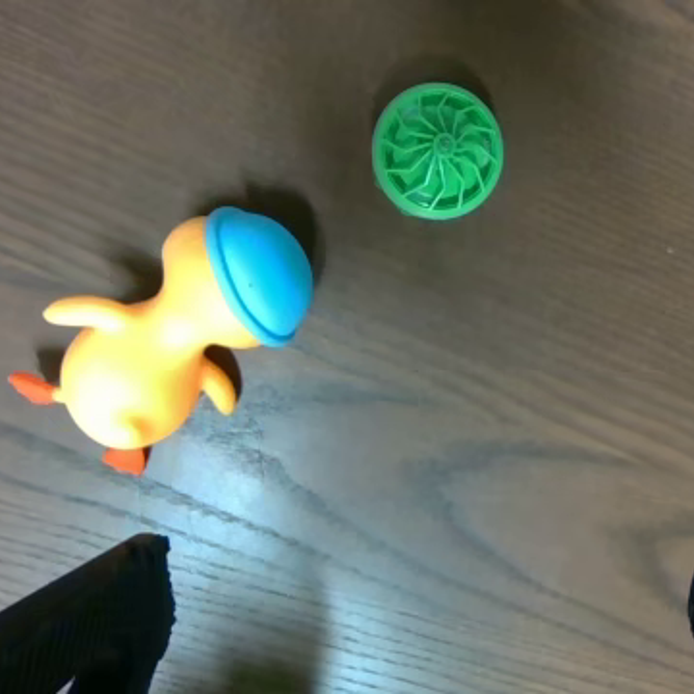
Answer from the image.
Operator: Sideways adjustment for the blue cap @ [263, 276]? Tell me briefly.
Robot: Approximately 5.4cm to the left.
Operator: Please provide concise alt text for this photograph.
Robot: Yellow-orange toy and green object on wood-grain surface
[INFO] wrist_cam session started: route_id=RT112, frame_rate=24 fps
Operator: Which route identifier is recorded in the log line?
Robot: RT112
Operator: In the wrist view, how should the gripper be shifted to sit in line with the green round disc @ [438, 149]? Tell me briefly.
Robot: 0.7cm to the right and 3.5cm up.
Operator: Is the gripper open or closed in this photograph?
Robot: It is open.
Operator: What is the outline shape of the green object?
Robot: The green object has a circular outline.
